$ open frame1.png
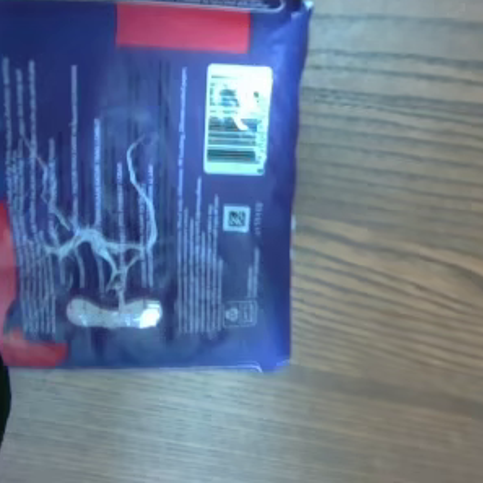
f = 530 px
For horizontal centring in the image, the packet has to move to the right.
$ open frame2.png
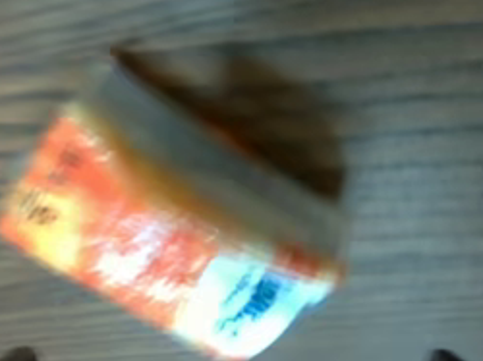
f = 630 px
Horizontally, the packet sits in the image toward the left.
